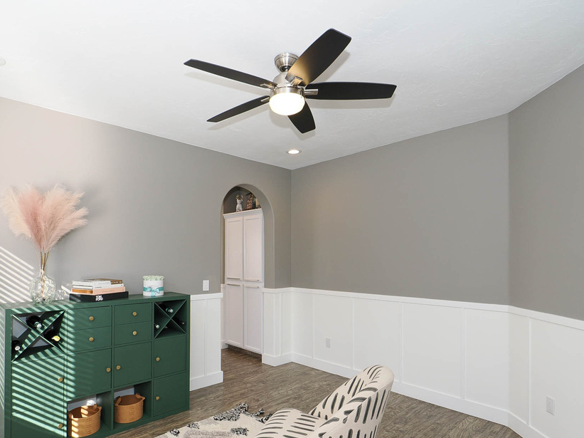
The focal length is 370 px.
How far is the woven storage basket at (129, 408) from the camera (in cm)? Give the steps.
Endpoints: (113, 408), (143, 408)
Actual span ≈ 24.7 cm
Span in the image = 143 - 113 = 30 px
Distance from the camera = focal length × actual span / span in the image = 370 × 24.7 / 30 = 304.6 cm
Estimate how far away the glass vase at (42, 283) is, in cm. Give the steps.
Endpoints: (42, 267), (42, 303)
Actual span ≈ 27.5 cm
Span in the image = 303 - 267 = 36 px
Distance from the camera = focal length × actual span / span in the image = 370 × 27.5 / 36 = 282.6 cm
